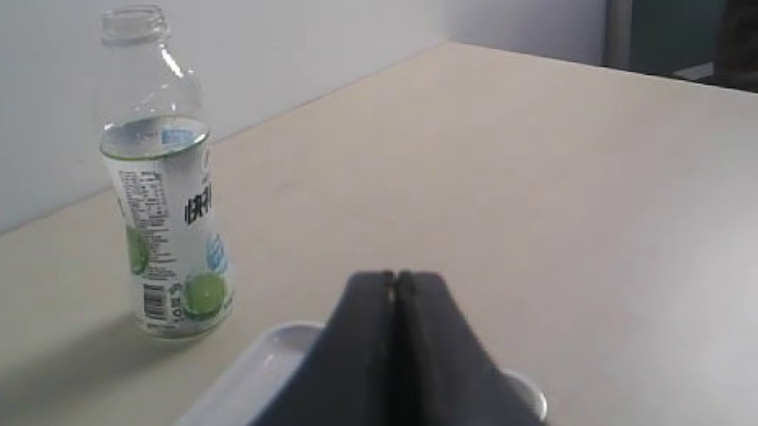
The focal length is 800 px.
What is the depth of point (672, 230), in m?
0.661
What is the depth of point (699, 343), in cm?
52.5
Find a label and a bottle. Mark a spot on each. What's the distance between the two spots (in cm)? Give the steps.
Label: pixel (177, 256), depth: about 53.3 cm
Bottle: pixel (148, 97), depth: about 49.5 cm
Gap in the image plane: about 10.4 cm
Depth gap = 53.3 - 49.5 = 3.8 cm
Straight-line distance = sqrt(gap in the image plane^2 + depth gap^2) = sqrt(10.4^2 + 3.8^2) = 11.1 cm
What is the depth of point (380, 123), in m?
0.906
